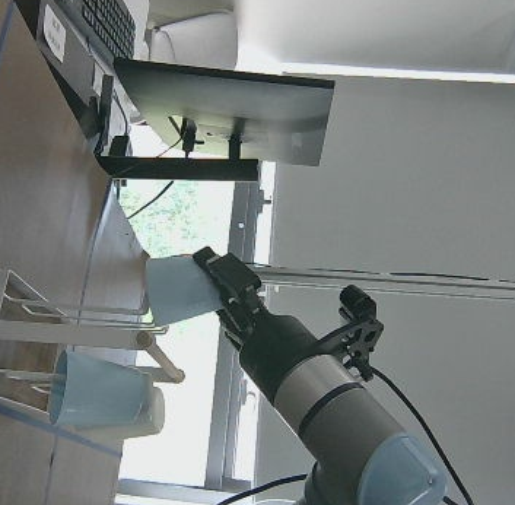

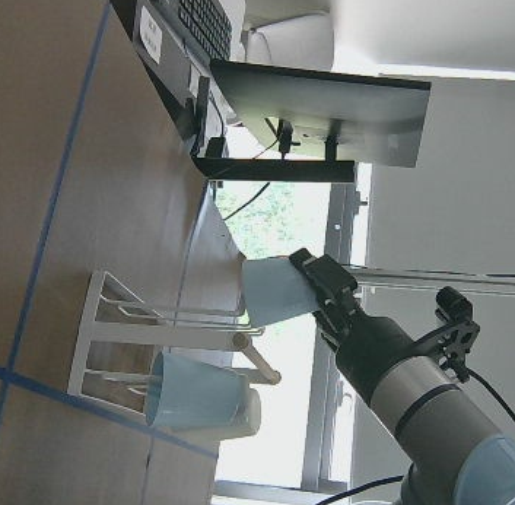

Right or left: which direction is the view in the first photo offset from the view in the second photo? right
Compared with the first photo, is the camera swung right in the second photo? no
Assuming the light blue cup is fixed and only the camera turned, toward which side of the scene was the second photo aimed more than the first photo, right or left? left
